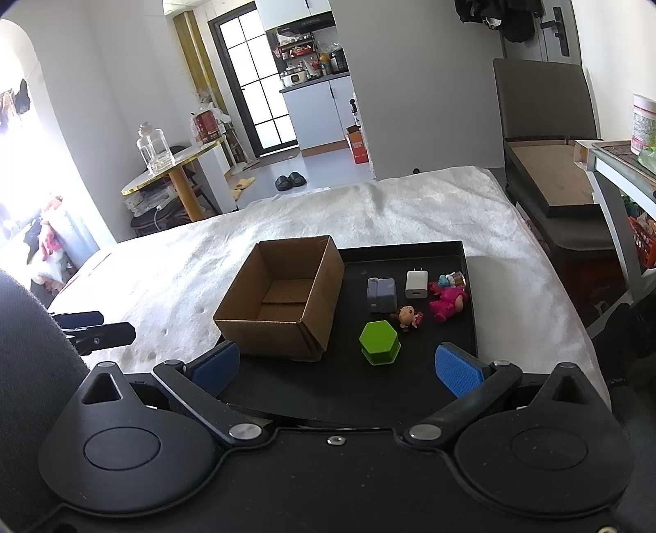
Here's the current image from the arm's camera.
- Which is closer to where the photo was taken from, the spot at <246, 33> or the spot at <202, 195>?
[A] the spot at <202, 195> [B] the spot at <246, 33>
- A
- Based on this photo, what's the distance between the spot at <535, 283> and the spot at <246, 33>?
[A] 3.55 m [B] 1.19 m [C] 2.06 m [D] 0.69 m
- A
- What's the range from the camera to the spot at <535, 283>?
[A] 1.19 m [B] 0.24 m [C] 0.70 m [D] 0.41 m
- D
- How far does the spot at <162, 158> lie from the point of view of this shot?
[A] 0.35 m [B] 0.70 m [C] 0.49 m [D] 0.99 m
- D
